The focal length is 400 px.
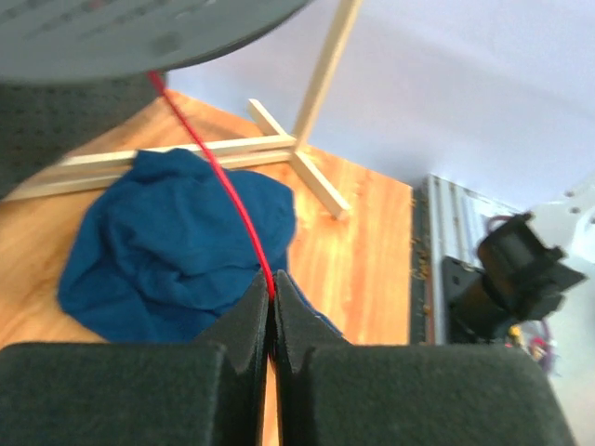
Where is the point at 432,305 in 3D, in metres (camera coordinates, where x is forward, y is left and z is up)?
(0.507, -0.167, -0.102)

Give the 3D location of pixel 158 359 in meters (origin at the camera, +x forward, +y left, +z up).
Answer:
(0.033, 0.012, -0.011)

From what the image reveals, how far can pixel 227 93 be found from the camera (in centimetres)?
70.0

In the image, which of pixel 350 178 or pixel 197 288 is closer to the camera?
pixel 197 288

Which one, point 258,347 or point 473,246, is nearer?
point 258,347

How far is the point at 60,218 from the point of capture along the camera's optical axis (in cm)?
41.2

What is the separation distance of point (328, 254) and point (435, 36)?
36.0cm

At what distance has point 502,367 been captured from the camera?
34 mm

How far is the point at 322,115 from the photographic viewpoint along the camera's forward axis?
702mm

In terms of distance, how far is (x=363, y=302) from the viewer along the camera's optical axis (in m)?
0.469

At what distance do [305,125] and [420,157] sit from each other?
9.79 inches

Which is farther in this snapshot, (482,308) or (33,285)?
(482,308)

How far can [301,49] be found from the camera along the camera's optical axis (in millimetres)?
639

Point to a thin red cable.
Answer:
(218, 172)

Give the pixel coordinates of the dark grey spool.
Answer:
(59, 28)

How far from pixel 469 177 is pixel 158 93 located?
1.756 ft

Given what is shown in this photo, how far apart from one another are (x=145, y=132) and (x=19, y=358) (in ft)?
1.906

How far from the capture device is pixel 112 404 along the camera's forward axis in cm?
3.0

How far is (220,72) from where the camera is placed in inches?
26.84
